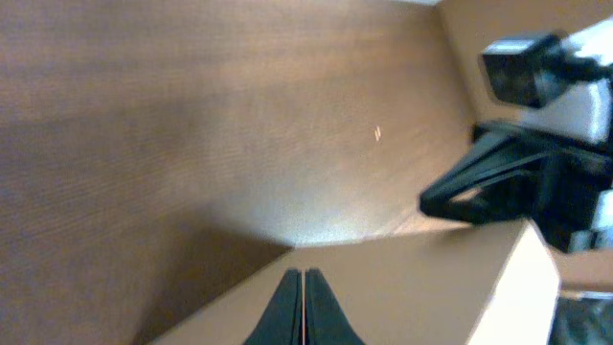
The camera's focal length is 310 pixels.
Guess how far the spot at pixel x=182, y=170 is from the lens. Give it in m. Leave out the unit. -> 0.297
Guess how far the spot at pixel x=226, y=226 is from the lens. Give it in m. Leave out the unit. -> 0.313
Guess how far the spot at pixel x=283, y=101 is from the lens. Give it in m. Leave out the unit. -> 0.397
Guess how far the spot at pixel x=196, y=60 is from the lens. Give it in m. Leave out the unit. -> 0.332
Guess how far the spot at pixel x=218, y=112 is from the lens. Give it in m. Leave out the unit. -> 0.335
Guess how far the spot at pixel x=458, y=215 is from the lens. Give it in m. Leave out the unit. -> 0.208
